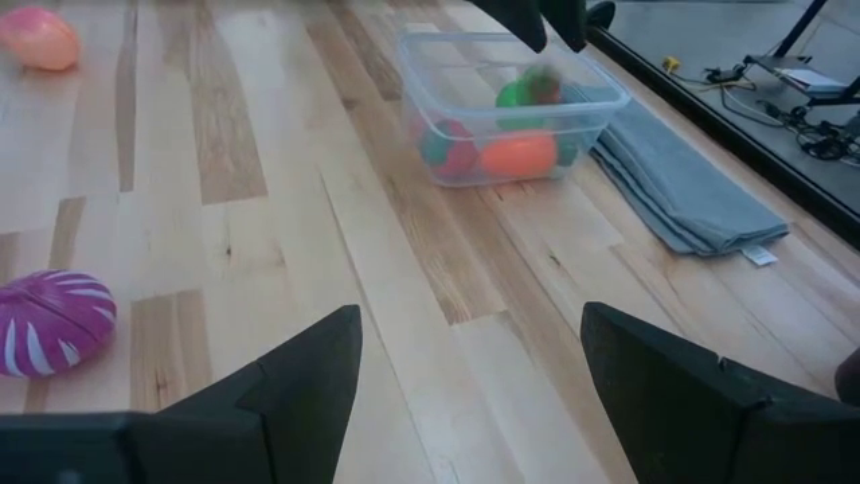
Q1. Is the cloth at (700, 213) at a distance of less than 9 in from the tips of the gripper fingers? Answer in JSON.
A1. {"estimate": false}

